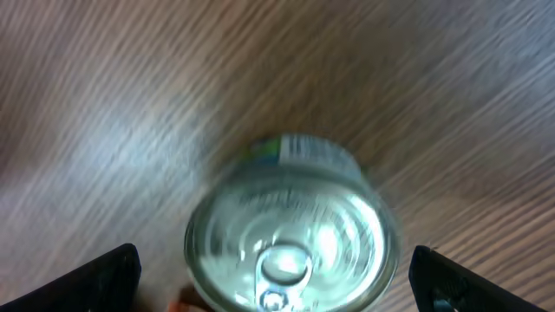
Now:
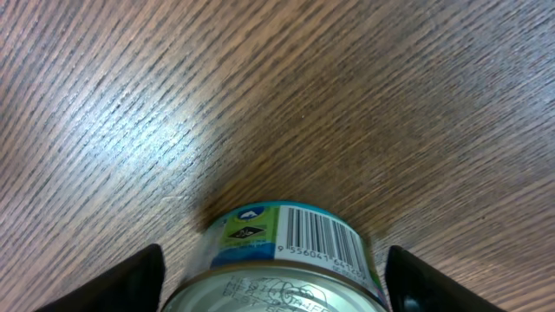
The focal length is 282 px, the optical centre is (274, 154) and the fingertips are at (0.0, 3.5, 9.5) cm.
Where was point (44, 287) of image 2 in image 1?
[79, 248]
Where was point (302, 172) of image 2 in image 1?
[297, 107]
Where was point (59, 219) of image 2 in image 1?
[90, 180]
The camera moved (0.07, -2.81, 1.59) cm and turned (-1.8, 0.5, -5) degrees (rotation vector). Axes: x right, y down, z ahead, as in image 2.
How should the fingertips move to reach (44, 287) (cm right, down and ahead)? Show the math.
Same point in image 1: (79, 248)
Lens distortion: small
Without the rotation = (79, 248) rotated by (1.8, -0.5, 5) degrees = (70, 221)
Disparity in y = 221 - 287 = -66 px
Pixels from centre = 221 - 154 = 67 px
Depth = (focal length × move down - pixels from centre × move ahead) / disparity = (282 × (-2.81) - 67 × 1.59) / (-66) = (-792.42 - 106.53) / (-66) = -898.95 / (-66) = 13.6 cm
Right of the camera = (x - centre x) × depth / focal length = (44 - 274) × 13.6 / 282 = -11.1 cm
Down from the camera = (y - centre y) × depth / focal length = (287 - 154) × 13.6 / 282 = 6.4 cm
Offset = (right, down, depth) - fingertips = (-11.1, 6.4, 13.6) - (0.0, 3.5, 9.5) = (-11.1, 2.9, 4.1) cm
Is that point where the fingertips would close? no
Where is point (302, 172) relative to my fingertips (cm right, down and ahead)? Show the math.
Same point in image 1: (297, 107)
Lens distortion: small
Without the rotation = (297, 107) rotated by (1.8, -0.5, 5) degrees = (299, 100)
Disparity in y = 100 - 172 = -72 px
Pixels from centre = 100 - 154 = -54 px
Depth = (focal length × move down - pixels from centre × move ahead) / disparity = (282 × (-2.81) - (-54) × 1.59) / (-72) = (-792.42 - (-85.86)) / (-72) = -706.56 / (-72) = 9.8 cm
Right of the camera = (x - centre x) × depth / focal length = (302 - 274) × 9.8 / 282 = 1.0 cm
Down from the camera = (y - centre y) × depth / focal length = (172 - 154) × 9.8 / 282 = 0.6 cm
Offset = (right, down, depth) - fingertips = (1.0, 0.6, 9.8) - (0.0, 3.5, 9.5) = (1.0, -2.9, 0.3) cm
Is that point where the fingertips would close? no
